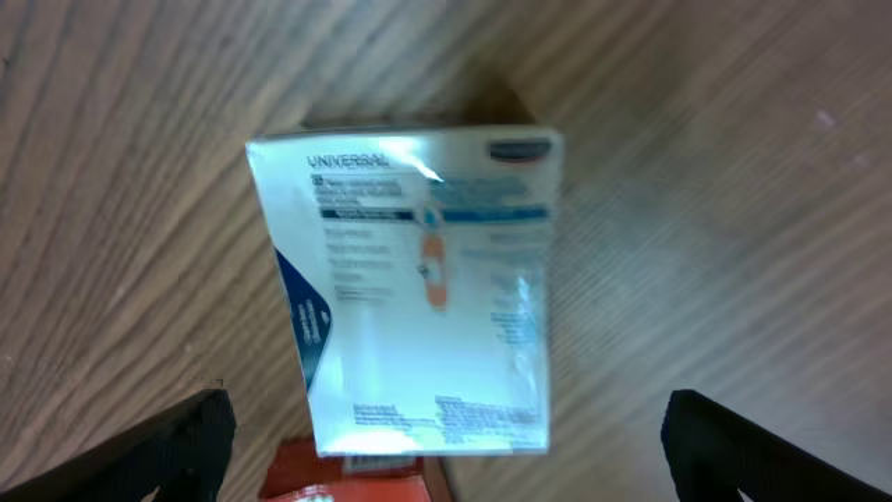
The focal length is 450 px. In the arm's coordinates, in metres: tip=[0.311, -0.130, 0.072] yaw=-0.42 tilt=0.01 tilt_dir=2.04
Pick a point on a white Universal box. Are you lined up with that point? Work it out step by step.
White Universal box: pixel (417, 279)
Where the gripper would land: (443, 311)
Error right in the image ≈ -0.008 m
Error up in the image ≈ 0.010 m
Image right, in the arm's axes = (cos(yaw), sin(yaw)) = (cos(-0.42), sin(-0.42)) = (0.913, -0.408)
Image up, in the arm's axes = (-sin(yaw), cos(yaw)) = (0.408, 0.913)
Move = error right × image right + error up × image up = -0.008 × (0.913, -0.408) + 0.010 × (0.408, 0.913) = (-0.003, 0.012) m
New position = tip + move = (0.311, -0.130) + (-0.003, 0.012) = (0.308, -0.118) m
Distance to move = √((-0.003)² + 0.012²) = 0.012 m
Lined up (within 0.02 m)? 0.012 < 0.02, so yes
